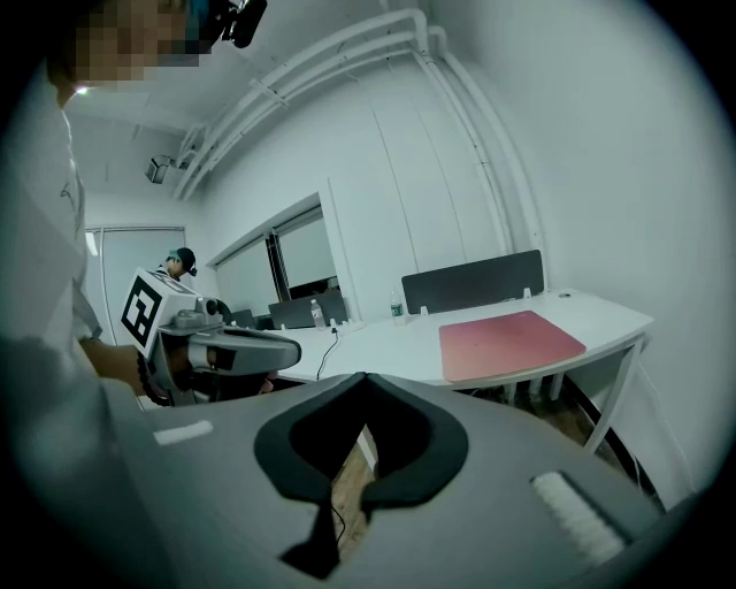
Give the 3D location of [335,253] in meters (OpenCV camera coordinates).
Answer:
(-0.243, -0.263, 1.224)

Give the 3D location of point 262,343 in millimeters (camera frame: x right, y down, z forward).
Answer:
(-99, 50, 144)

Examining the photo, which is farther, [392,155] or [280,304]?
[280,304]

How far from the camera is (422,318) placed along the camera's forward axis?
97.3 centimetres

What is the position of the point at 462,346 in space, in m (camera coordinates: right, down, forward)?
(0.333, 0.201, 0.558)

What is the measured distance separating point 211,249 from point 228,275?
0.46 metres

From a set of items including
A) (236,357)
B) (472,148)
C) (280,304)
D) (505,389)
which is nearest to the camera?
(236,357)

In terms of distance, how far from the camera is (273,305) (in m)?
1.44

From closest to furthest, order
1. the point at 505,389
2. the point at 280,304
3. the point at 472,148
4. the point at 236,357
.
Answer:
the point at 236,357, the point at 472,148, the point at 505,389, the point at 280,304

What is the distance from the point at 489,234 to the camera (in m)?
0.90

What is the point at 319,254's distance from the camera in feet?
4.92

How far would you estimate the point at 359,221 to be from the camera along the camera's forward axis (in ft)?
3.76

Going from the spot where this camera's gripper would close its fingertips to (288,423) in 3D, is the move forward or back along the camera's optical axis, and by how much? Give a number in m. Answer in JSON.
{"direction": "back", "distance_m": 0.060}

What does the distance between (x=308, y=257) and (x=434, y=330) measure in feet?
4.12

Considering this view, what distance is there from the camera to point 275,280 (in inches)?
66.35

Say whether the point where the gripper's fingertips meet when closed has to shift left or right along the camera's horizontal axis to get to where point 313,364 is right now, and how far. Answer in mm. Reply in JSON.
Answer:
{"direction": "left", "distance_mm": 238}

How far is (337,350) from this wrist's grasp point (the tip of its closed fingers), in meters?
0.76

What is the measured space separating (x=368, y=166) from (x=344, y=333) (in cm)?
112.1

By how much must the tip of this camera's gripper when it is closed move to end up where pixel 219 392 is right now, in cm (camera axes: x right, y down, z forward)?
(-17.0, 6.8, 4.3)

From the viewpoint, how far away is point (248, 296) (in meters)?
1.89

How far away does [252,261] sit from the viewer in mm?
1773

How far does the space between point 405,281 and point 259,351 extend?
36.17 inches

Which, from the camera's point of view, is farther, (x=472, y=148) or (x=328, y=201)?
(x=328, y=201)

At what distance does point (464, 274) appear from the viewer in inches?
34.38

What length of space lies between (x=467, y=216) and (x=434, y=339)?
2.502 ft

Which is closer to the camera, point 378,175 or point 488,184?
point 488,184

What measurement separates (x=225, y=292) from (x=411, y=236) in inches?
100.83
